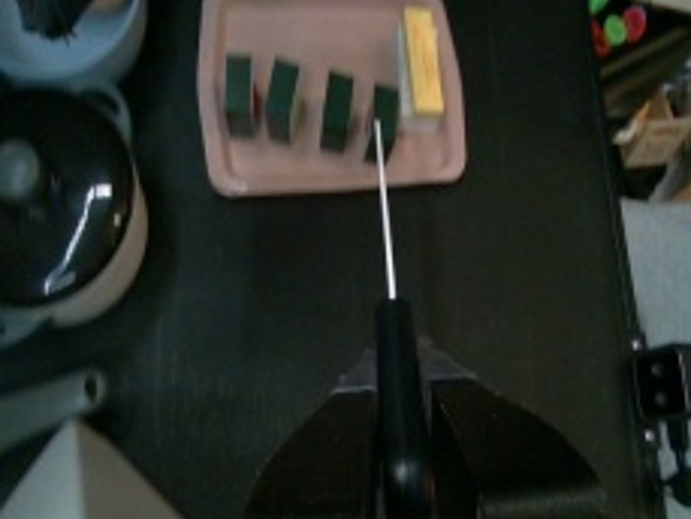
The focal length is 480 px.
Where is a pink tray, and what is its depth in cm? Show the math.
Position in the image: (306, 173)
Edges: (197, 87), (460, 87)
Size in pixels = 460 - 197 = 263 px
True size ~ 22.9 cm
Depth = focal length * true size / size in pixels = 480 * 22.9 / 263 = 41.8 cm
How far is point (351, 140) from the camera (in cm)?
41.0
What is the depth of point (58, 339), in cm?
33.1
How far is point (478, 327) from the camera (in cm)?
39.9
